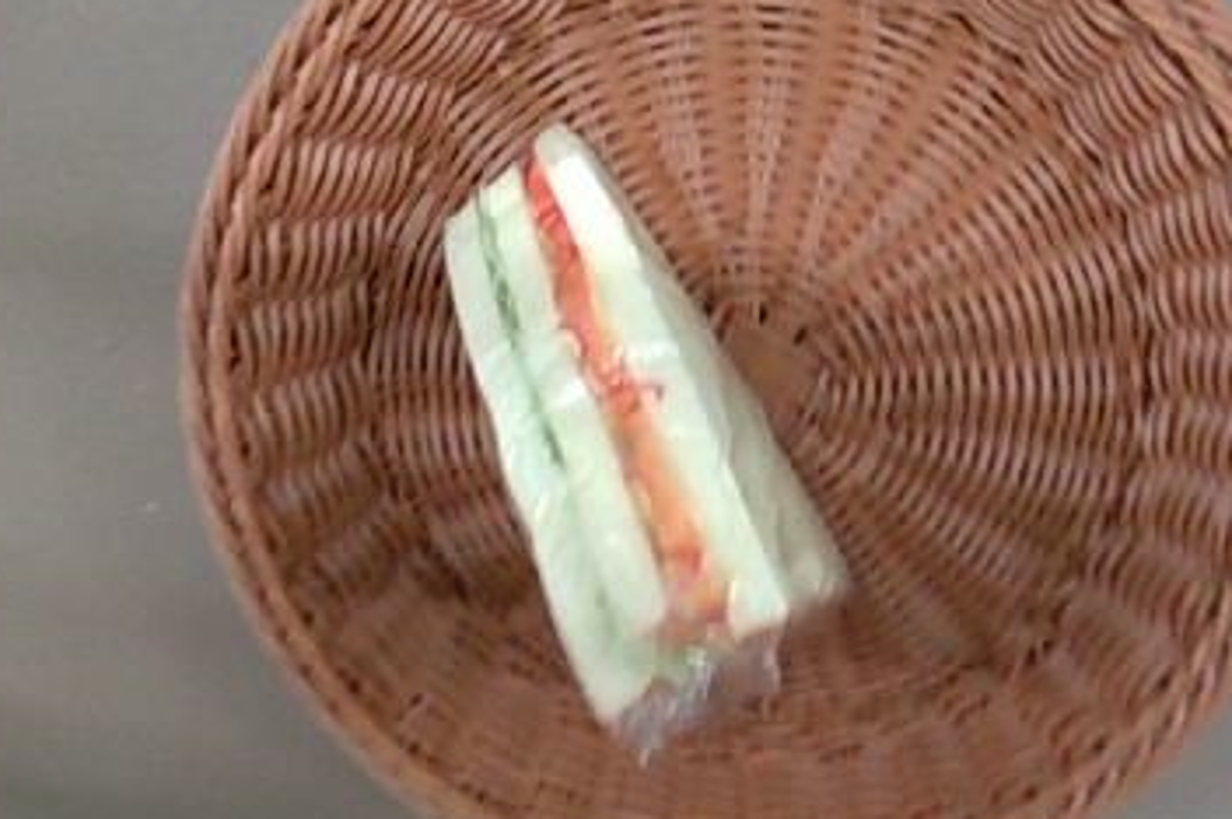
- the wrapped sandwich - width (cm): 6
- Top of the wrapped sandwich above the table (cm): 13
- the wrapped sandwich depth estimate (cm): 29
